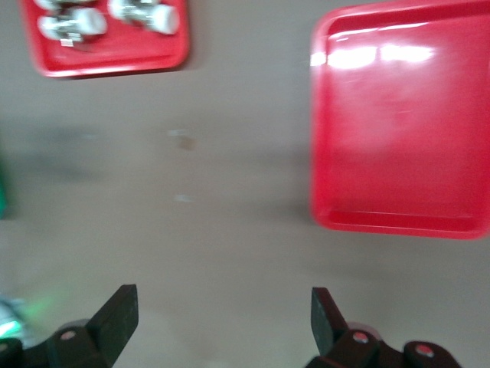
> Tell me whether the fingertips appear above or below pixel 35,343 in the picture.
above
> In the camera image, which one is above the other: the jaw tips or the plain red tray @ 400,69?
the plain red tray @ 400,69
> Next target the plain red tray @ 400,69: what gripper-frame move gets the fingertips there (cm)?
23.8 to the right / 19.6 up / 28.6 forward
